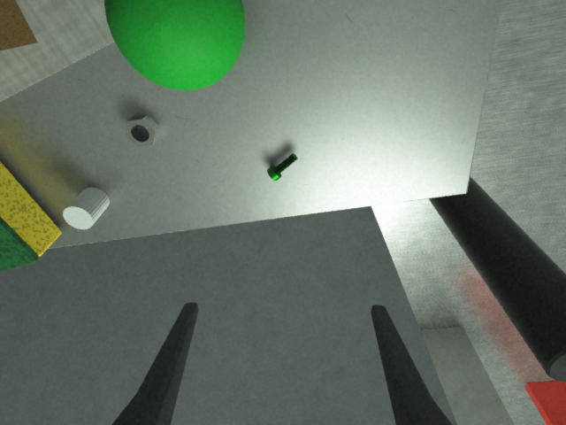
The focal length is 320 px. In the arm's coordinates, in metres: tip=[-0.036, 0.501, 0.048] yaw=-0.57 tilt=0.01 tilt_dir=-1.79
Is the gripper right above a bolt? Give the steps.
Bolt: at (280, 167)
Where the gripper would land: (285, 160)
Gap right in the image ≈ -0.003 m
Gap up in the image ≈ -0.004 m
Image right, in the arm's axes = (cos(yaw), sin(yaw)) = (cos(-0.57), sin(-0.57)) = (0.842, -0.540)
Image up, in the arm's axes = (-sin(yaw), cos(yaw)) = (0.540, 0.842)
Move = gap right × image right + gap up × image up = -0.003 × (0.842, -0.540) + (-0.004) × (0.540, 0.842) = (-0.005, -0.002) m
Goal = tip + move = (-0.036, 0.501) + (-0.005, -0.002) = (-0.041, 0.499) m
Length of the move = √((-0.005)² + (-0.002)²) = 0.005 m
Lined up (within 0.02 m)? 0.005 < 0.02, so yes
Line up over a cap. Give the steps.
Cap: at (86, 208)
Where the gripper would land: (285, 160)
Gap right in the image ≈ -0.149 m
Gap up in the image ≈ -0.030 m
Image right, in the arm's axes = (cos(yaw), sin(yaw)) = (cos(-0.57), sin(-0.57)) = (0.842, -0.540)
Image up, in the arm's axes = (-sin(yaw), cos(yaw)) = (0.540, 0.842)
Move = gap right × image right + gap up × image up = -0.149 × (0.842, -0.540) + (-0.030) × (0.540, 0.842) = (-0.142, 0.055) m
Goal = tip + move = (-0.036, 0.501) + (-0.142, 0.055) = (-0.178, 0.556) m
Length of the move = √((-0.142)² + 0.055²) = 0.152 m
Lined up already (within 0.02 m)? 0.152 ≥ 0.02, so no
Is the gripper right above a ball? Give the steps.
Ball: at (178, 39)
Where the gripper would land: (285, 160)
Gap right in the image ≈ -0.047 m
Gap up in the image ≈ 0.088 m
Image right, in the arm's axes = (cos(yaw), sin(yaw)) = (cos(-0.57), sin(-0.57)) = (0.842, -0.540)
Image up, in the arm's axes = (-sin(yaw), cos(yaw)) = (0.540, 0.842)
Move = gap right × image right + gap up × image up = -0.047 × (0.842, -0.540) + 0.088 × (0.540, 0.842) = (0.008, 0.099) m
Goal = tip + move = (-0.036, 0.501) + (0.008, 0.099) = (-0.028, 0.600) m
Length of the move = √(0.008² + 0.099²) = 0.099 m
Lined up (within 0.02 m)? 0.099 ≥ 0.02, so no
